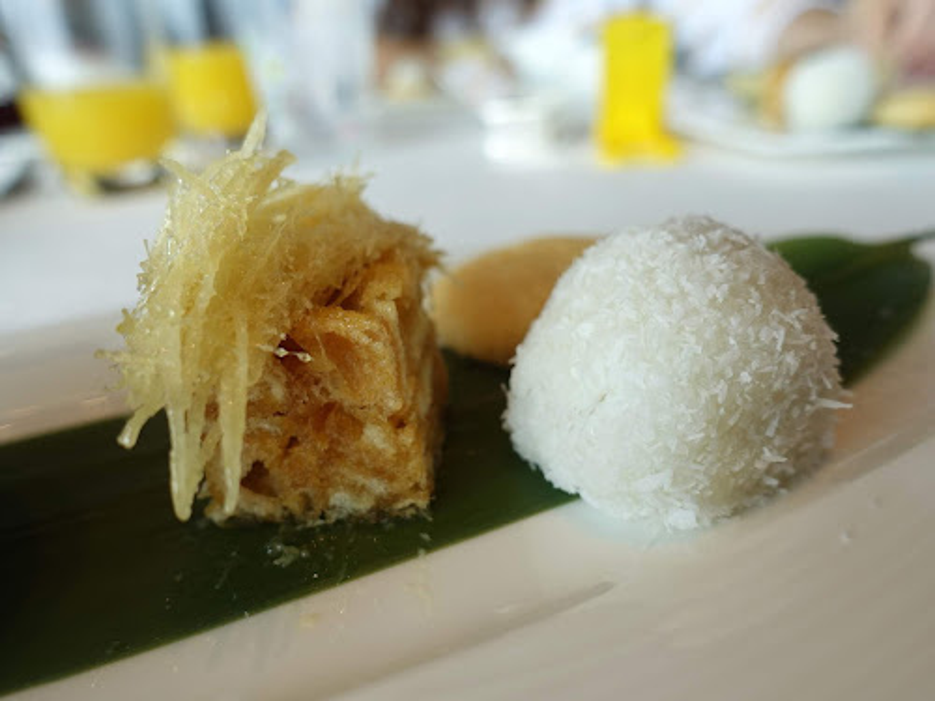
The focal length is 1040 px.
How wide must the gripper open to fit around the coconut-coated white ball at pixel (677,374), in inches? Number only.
1.7

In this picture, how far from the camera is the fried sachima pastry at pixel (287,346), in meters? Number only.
0.134

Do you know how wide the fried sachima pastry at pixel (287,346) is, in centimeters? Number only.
4.0

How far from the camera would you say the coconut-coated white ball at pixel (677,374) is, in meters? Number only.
0.129

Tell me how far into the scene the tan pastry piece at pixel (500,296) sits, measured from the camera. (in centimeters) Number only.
16.7

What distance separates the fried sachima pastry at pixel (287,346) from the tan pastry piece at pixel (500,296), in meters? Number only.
0.044

